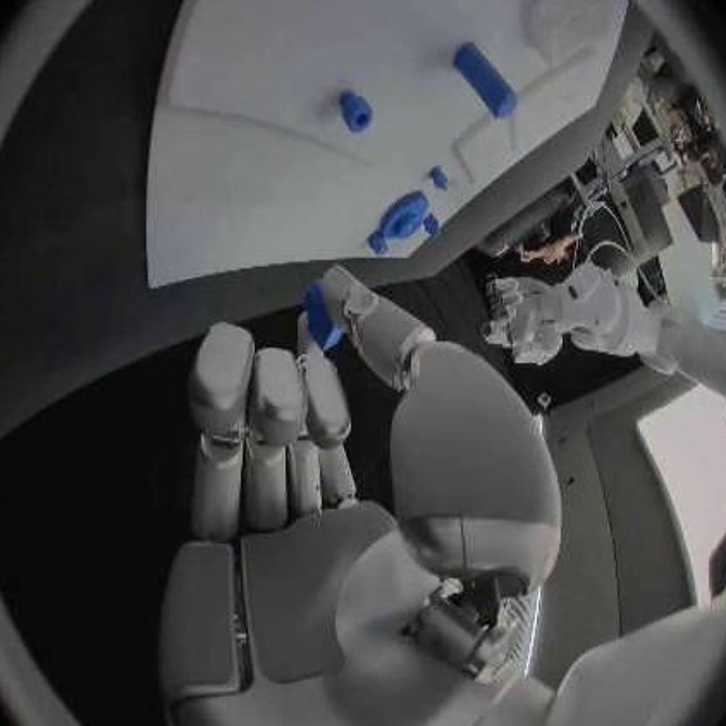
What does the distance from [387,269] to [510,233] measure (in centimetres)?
143.5

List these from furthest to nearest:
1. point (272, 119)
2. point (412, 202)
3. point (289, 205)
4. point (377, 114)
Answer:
point (412, 202)
point (289, 205)
point (377, 114)
point (272, 119)

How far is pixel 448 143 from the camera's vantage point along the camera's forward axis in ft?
0.549

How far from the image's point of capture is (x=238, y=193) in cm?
11.2

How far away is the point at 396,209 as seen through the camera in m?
0.225

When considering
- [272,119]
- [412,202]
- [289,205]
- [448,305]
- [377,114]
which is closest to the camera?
[272,119]

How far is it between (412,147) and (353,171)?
0.169 ft

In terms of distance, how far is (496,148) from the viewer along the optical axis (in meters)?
0.195

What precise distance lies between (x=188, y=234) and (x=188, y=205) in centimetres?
2.1

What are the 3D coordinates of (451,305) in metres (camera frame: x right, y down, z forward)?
(0.710, -0.373, 1.775)

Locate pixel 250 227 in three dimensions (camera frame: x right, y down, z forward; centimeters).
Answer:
(-7.9, -7.7, 14.4)

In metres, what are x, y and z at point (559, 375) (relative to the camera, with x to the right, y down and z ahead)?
(2.414, 0.110, 2.257)

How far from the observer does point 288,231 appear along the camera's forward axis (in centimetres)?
17.5

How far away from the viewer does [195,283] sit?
152 millimetres

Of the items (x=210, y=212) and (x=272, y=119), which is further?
(x=210, y=212)

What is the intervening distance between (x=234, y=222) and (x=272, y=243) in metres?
0.047

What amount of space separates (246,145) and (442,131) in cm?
15.1

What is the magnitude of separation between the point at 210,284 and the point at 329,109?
0.477 feet

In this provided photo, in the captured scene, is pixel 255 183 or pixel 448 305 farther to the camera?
pixel 448 305

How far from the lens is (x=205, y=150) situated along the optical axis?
7.7 cm

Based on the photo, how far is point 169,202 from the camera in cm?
8.5

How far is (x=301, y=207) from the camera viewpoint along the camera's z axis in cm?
15.9

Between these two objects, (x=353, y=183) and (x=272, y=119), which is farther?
(x=353, y=183)
